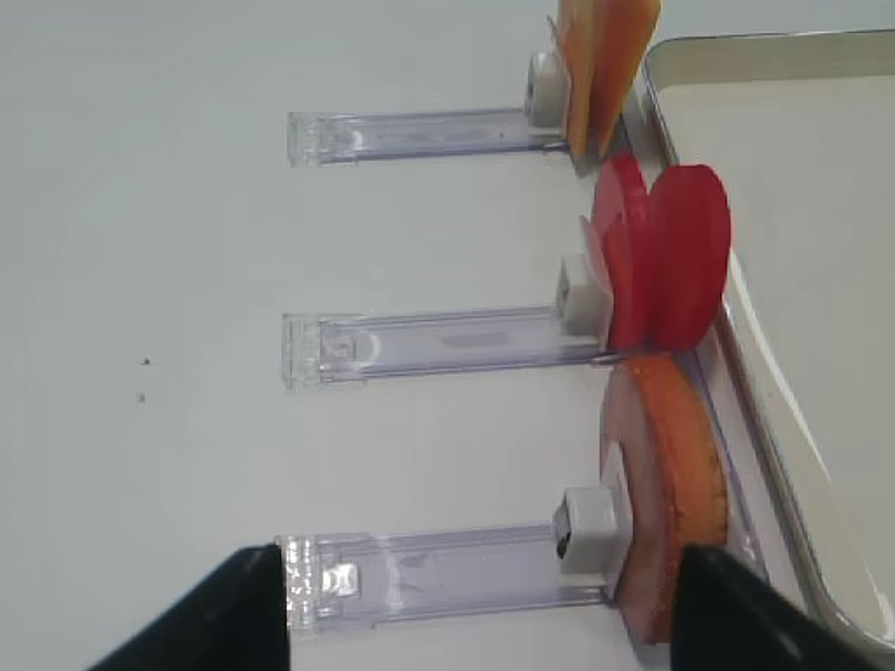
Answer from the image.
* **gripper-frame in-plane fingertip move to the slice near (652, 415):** right by 5.6 cm, down by 3.6 cm
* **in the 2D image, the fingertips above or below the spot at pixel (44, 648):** above
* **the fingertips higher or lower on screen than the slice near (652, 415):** lower
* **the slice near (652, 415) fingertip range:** 15.5 cm
